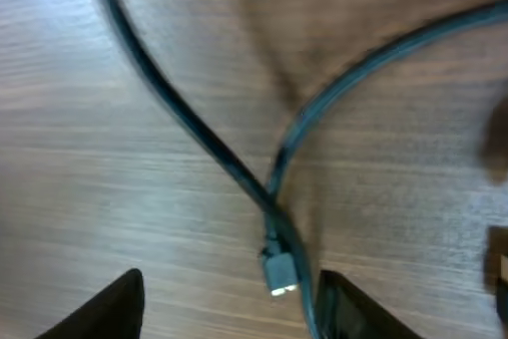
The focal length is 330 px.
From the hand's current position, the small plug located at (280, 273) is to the right.
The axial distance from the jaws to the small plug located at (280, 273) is 0.04 m.
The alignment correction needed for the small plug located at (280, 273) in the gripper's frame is 0.02 m right and 0.03 m down.
